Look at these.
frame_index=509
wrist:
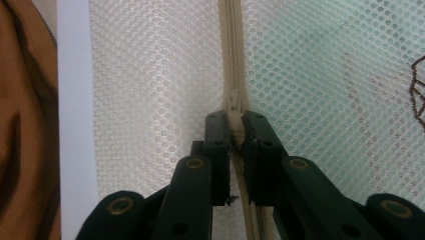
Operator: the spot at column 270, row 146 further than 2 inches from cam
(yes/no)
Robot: Yes.
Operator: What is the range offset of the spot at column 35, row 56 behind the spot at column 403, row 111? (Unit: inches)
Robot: 2.7
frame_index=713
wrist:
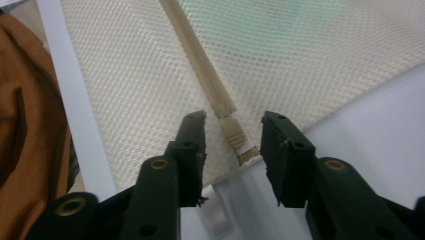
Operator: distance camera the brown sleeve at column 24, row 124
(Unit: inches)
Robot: 8.7
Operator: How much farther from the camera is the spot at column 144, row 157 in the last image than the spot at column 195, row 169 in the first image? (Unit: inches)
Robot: 2.4
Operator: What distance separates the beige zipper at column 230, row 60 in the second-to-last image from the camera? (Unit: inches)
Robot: 4.2
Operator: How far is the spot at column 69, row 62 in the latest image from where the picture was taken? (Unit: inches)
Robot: 6.7
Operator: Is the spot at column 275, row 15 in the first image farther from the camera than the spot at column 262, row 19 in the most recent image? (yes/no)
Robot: No.
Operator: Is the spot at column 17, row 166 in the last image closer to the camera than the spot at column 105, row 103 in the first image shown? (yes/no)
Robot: No.
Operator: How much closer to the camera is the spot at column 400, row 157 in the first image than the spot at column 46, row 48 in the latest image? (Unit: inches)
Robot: 5.5
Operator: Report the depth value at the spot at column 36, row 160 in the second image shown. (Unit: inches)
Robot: 8.0
